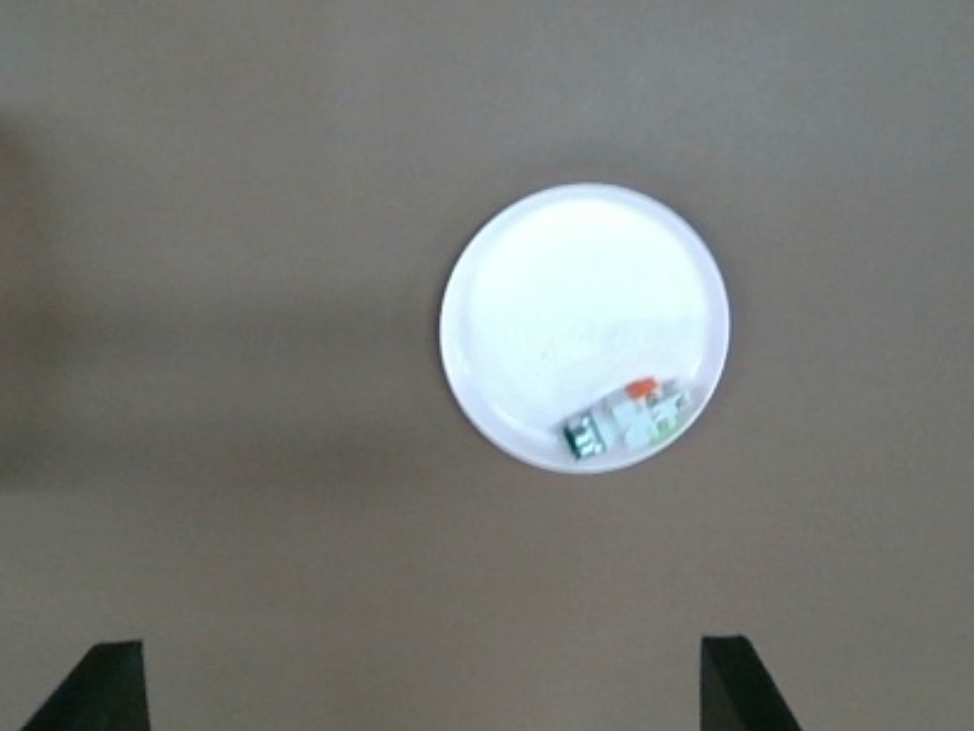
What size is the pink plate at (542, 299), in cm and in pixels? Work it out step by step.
Actual size ≈ 18.7 cm
Edges: (440, 329), (729, 329)
Size in the image = 729 - 440 = 289 px
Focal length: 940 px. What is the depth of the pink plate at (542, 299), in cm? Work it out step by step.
Distance from the camera = focal length * actual size / size in the image = 940 * 18.7 / 289 = 60.8 cm
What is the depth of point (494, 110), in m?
0.602
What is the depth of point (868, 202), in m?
0.608
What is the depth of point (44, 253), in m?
0.615
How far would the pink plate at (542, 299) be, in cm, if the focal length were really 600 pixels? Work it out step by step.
Distance from the camera = focal length * actual size / size in the image = 600 * 18.7 / 289 = 38.8 cm
